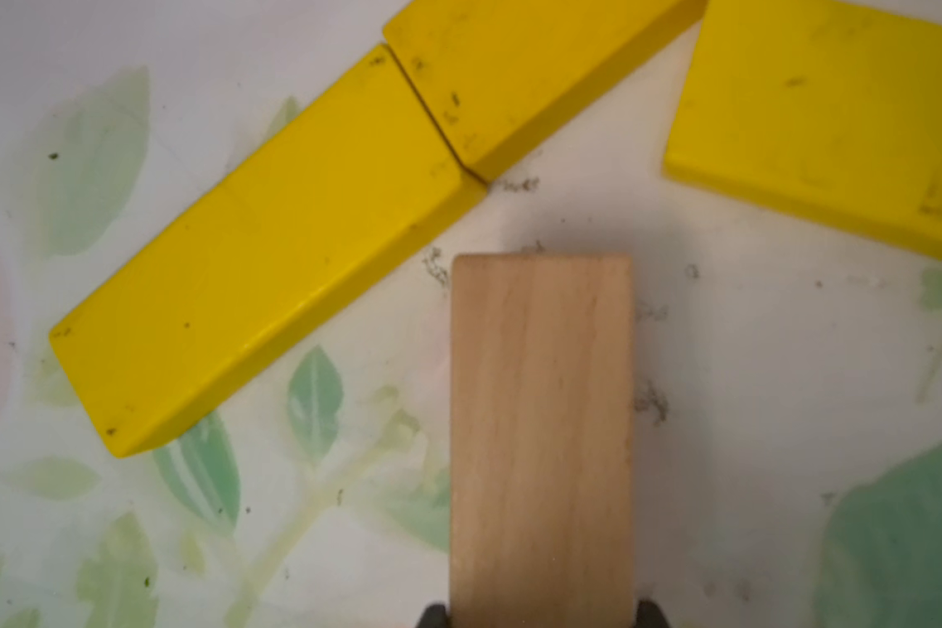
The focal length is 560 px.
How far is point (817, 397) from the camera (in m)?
0.102
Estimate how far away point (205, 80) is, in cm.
12.1
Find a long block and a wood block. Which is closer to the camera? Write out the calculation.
Long block: at (351, 188), depth ≈ 10.7 cm
Wood block: at (539, 533), depth ≈ 8.6 cm
Comparison: 8.6 < 10.7
Closer to the camera: wood block
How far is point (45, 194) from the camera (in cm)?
12.9
